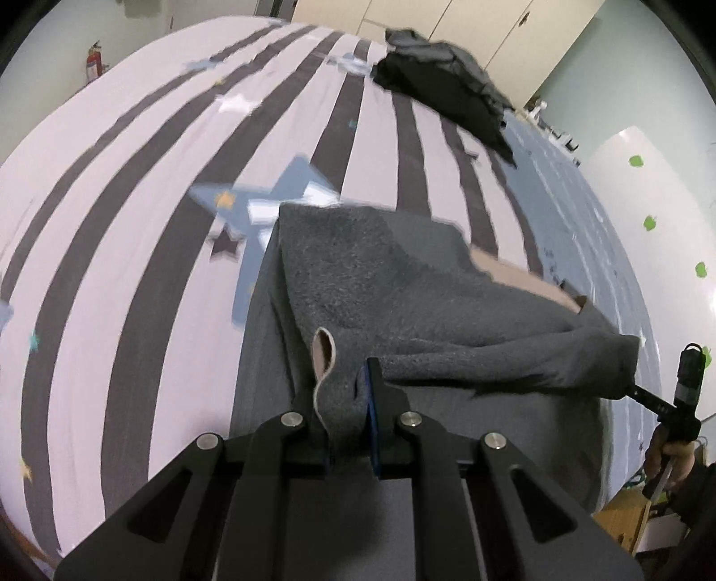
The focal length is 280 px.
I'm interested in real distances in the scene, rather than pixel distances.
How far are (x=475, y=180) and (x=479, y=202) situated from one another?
0.178ft

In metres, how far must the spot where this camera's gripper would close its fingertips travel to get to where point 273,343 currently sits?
0.043

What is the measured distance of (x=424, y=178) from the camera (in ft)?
1.035

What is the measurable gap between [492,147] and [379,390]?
580 millimetres

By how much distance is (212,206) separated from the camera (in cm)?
20.3

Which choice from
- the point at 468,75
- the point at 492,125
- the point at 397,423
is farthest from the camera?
the point at 492,125

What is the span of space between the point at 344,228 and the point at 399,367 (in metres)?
0.087

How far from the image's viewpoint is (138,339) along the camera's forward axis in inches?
5.59

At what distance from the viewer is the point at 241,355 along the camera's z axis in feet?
0.494

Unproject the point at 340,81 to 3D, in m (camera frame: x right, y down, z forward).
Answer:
(-0.018, -0.390, 0.401)

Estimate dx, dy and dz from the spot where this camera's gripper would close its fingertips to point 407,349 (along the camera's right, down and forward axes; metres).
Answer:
(0.030, -0.005, 0.010)

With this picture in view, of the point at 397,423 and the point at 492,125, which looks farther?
the point at 492,125

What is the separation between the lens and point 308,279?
14.3 cm

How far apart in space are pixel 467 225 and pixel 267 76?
0.401 metres

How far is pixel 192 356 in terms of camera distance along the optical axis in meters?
0.151

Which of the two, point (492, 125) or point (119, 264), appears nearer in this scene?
point (119, 264)

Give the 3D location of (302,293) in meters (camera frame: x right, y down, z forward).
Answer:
(-0.025, 0.001, 0.139)

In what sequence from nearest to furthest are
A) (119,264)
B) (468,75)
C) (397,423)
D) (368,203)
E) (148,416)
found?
(397,423) → (148,416) → (119,264) → (368,203) → (468,75)

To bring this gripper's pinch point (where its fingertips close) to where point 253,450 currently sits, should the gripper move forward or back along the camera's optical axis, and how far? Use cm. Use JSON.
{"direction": "back", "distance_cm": 7.0}

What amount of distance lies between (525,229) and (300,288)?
37.3 centimetres

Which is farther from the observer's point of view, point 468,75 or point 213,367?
point 468,75

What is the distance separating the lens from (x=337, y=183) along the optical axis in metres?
0.262

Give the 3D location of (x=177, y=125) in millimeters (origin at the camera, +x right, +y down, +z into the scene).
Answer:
(-205, -197, 234)

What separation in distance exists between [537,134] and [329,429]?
53.04 inches

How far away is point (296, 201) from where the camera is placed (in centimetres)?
23.5

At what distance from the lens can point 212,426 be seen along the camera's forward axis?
0.450 ft

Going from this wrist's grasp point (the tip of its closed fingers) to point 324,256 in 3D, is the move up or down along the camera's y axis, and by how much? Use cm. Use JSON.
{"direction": "up", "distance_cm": 5.4}
